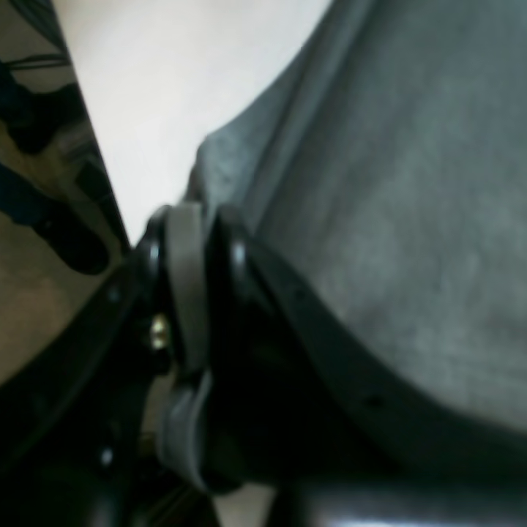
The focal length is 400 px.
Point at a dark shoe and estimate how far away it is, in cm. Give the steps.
Position in the image: (75, 242)
Edge pixels: (59, 256), (89, 228)
Span in pixels = sqrt((89 - 59)**2 + (256 - 228)**2) = 41 px
True span ~ 9.3 cm
Depth = focal length * true span / span in pixels = 400 * 9.3 / 41 = 90.7 cm
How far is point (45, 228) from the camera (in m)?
0.898
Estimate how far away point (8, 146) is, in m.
1.042
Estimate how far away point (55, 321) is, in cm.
96.1
